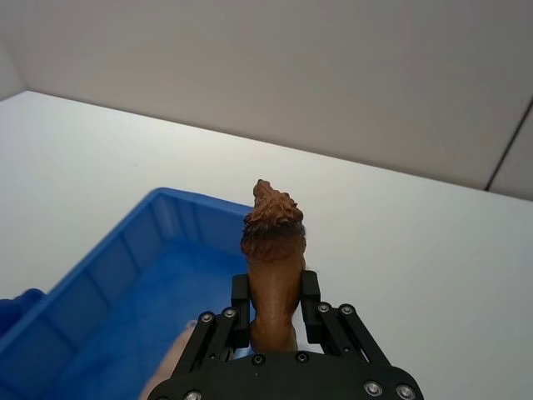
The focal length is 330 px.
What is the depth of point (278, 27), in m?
0.442
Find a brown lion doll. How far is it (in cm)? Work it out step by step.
Position in the image: (274, 251)
Edge pixels: (247, 265), (305, 265)
Size in the image = 305 - 247 = 58 px
Physical size ~ 2.9 cm
Distance from the camera = focal length * physical size / size in the image = 330 * 2.9 / 58 = 16.5 cm
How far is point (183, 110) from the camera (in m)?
0.612
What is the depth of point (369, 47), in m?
0.408
